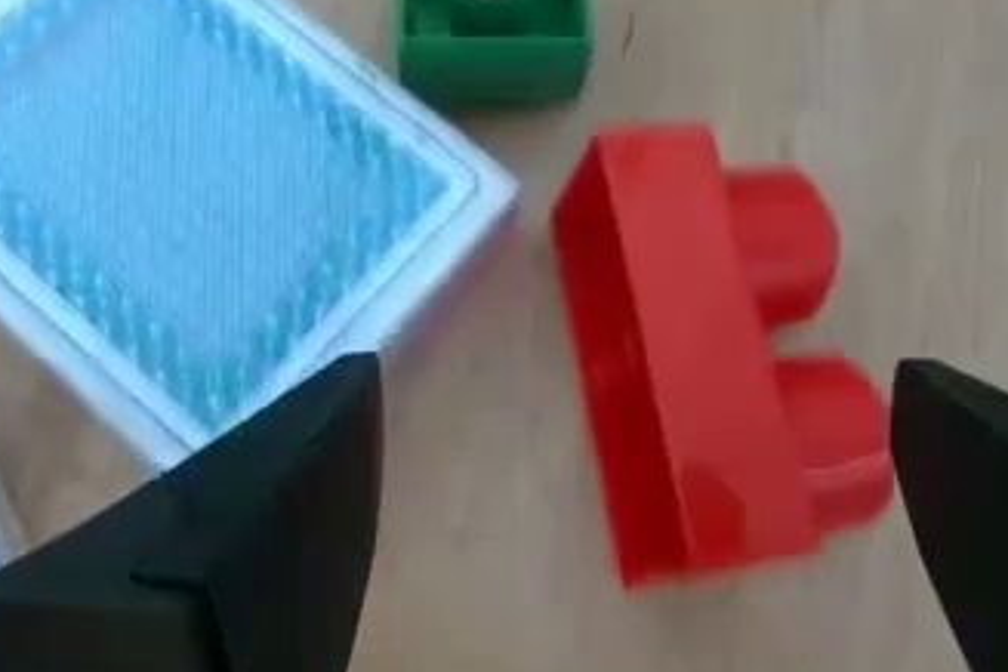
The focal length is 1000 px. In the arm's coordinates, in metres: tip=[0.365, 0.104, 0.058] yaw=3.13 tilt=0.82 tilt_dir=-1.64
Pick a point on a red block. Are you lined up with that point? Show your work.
Red block: pixel (744, 448)
Where the gripper would land if it went straight down: (602, 493)
Error right in the image ≈ 0.017 m
Error up in the image ≈ 0.002 m
Image right, in the arm's axes = (cos(yaw), sin(yaw)) = (cos(3.13), sin(3.13)) = (-1.000, 0.012)
Image up, in the arm's axes = (-sin(yaw), cos(yaw)) = (-0.012, -1.000)
Move = error right × image right + error up × image up = 0.017 × (-1.000, 0.012) + 0.002 × (-0.012, -1.000) = (-0.017, -0.002) m
New position = tip + move = (0.365, 0.104) + (-0.017, -0.002) = (0.348, 0.102) m
Distance to move = √((-0.017)² + (-0.002)²) = 0.017 m
Lined up (within 0.02 m)? 0.017 < 0.02, so yes
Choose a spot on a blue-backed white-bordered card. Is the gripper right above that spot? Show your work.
Blue-backed white-bordered card: pixel (161, 171)
Where the gripper would land if it went straight down: (602, 493)
Error right in the image ≈ -0.069 m
Error up in the image ≈ 0.044 m
Image right, in the arm's axes = (cos(yaw), sin(yaw)) = (cos(3.13), sin(3.13)) = (-1.000, 0.012)
Image up, in the arm's axes = (-sin(yaw), cos(yaw)) = (-0.012, -1.000)
Move = error right × image right + error up × image up = -0.069 × (-1.000, 0.012) + 0.044 × (-0.012, -1.000) = (0.068, -0.045) m
New position = tip + move = (0.365, 0.104) + (0.068, -0.045) = (0.433, 0.059) m
Distance to move = √(0.068² + (-0.045)²) = 0.082 m
Lined up (within 0.02 m)? 0.082 ≥ 0.02, so no
